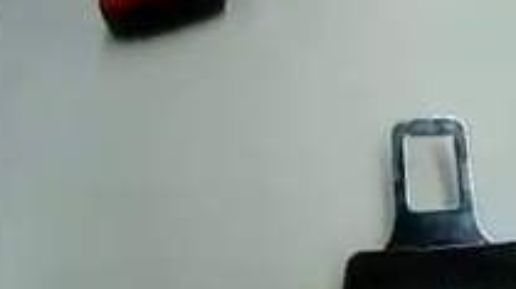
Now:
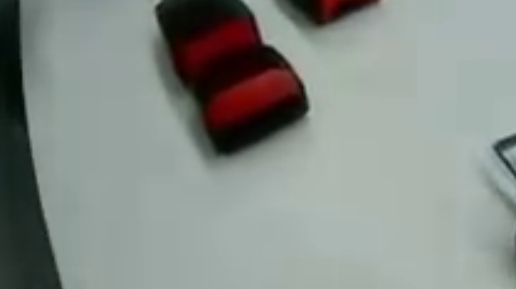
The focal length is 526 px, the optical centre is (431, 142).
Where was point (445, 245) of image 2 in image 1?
[272, 242]
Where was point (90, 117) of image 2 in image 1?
out of view
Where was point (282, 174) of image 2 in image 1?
[159, 80]
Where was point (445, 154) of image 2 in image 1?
[353, 111]
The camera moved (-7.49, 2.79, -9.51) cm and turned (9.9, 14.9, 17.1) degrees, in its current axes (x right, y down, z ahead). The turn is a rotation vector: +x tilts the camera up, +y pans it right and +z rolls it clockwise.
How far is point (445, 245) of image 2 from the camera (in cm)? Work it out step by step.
Same point in image 1: (272, 242)
Lens distortion: too large to triangulate
Depth by eye ≈ 22.1 cm
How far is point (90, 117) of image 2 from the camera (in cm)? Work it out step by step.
Same point in image 1: out of view, so can't triangulate
Depth by eye ≈ 26.1 cm
